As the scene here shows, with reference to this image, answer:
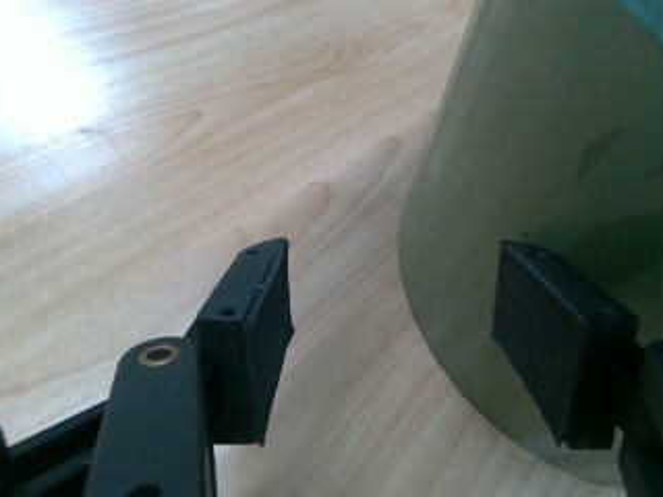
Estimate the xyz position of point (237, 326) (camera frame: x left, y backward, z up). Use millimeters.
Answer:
(15, -72, -12)

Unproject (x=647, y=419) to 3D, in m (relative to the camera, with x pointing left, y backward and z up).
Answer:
(-0.046, -0.062, -0.025)

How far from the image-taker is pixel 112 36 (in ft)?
0.717

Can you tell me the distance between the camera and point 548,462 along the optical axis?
0.145 metres

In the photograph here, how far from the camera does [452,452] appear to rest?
0.142 metres

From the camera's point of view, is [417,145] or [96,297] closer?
[96,297]

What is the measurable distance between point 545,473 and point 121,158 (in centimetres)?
19.1

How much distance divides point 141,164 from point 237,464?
0.385 ft

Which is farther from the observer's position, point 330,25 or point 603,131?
point 330,25

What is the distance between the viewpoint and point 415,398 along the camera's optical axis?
15.0cm

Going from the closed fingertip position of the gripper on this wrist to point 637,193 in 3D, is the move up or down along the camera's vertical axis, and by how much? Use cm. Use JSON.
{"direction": "up", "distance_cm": 1.8}

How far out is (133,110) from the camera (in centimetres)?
19.5

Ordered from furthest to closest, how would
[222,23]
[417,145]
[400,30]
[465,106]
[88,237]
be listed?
[400,30] > [222,23] > [417,145] > [88,237] > [465,106]

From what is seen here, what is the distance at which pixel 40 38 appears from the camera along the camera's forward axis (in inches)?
8.18

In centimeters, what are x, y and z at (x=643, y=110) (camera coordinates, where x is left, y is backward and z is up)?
(-5.6, -7.7, 2.5)

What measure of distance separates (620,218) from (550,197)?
0.013 meters

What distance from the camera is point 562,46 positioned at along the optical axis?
0.071 metres

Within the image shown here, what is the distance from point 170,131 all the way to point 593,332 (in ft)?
0.580

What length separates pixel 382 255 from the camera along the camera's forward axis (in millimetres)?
178

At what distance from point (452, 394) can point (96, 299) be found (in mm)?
122

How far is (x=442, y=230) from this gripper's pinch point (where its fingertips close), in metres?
0.026

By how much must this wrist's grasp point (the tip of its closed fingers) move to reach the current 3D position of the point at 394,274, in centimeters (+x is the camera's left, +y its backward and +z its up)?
(-0.9, -6.2, -0.3)

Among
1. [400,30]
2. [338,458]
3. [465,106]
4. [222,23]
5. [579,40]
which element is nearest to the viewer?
[579,40]

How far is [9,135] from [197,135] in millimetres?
68

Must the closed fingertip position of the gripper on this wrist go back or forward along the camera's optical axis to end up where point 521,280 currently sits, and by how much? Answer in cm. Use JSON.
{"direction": "back", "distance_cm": 2.6}

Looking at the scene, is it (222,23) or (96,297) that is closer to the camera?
(96,297)

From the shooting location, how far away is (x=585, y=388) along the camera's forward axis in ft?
0.227
